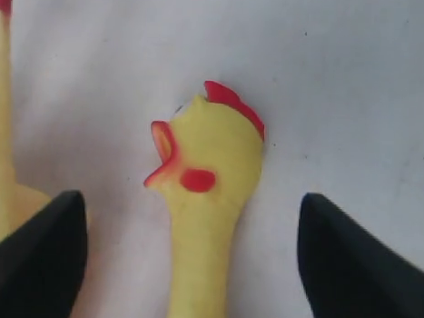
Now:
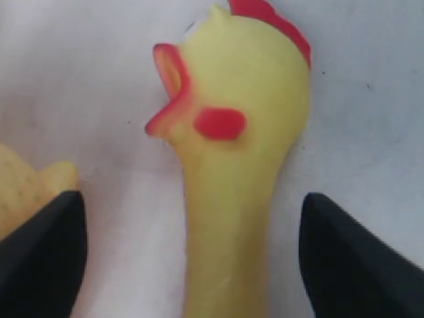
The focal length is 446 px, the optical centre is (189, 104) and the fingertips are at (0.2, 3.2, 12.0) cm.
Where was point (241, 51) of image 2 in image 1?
[215, 128]
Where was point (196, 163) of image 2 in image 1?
[180, 209]
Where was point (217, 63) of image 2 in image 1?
[197, 136]
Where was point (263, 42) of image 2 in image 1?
[232, 121]
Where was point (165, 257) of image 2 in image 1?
[152, 285]
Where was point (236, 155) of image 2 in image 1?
[209, 204]
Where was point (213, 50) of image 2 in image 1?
[195, 127]
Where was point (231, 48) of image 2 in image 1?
[208, 126]
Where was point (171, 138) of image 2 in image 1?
[162, 190]
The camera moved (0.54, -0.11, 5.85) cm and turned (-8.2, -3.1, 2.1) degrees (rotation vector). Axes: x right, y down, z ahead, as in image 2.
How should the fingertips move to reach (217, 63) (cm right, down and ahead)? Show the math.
Same point in image 1: (197, 136)
Lens distortion: small
With the camera's turn undone = (197, 136) rotated by (8.2, 3.1, -2.1) degrees = (221, 71)
Disparity in y = 71 - 63 = 8 px, too small to triangulate
Depth by eye ≈ 12.8 cm
Right of the camera = (x - centre x) × depth / focal length = (217 - 189) × 12.8 / 446 = 0.8 cm
Down from the camera = (y - centre y) × depth / focal length = (63 - 104) × 12.8 / 446 = -1.2 cm
Offset = (right, down, depth) - fingertips = (0.8, -1.2, 12.8) - (0.2, 3.2, 12.0) = (0.6, -4.4, 0.8) cm
Between the fingers? no
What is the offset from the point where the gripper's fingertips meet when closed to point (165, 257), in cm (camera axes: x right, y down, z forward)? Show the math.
Same point in image 1: (152, 285)
Lens distortion: small
With the camera's turn undone = (152, 285) rotated by (8.2, 3.1, -2.1) degrees = (183, 215)
Disparity in y = 215 - 257 = -42 px
Pixels from centre = 215 - 104 = 111 px
Depth = (focal length × move down - pixels from centre × move ahead) / disparity = (446 × (-0.11) - 111 × 5.85) / (-42) = (-49.06 - 649.35) / (-42) = -698.41 / (-42) = 16.6 cm
Right of the camera = (x - centre x) × depth / focal length = (165 - 189) × 16.6 / 446 = -0.9 cm
Down from the camera = (y - centre y) × depth / focal length = (257 - 104) × 16.6 / 446 = 5.7 cm
Offset = (right, down, depth) - fingertips = (-0.9, 5.7, 16.6) - (0.2, 3.2, 12.0) = (-1.1, 2.5, 4.6) cm
Between the fingers? no
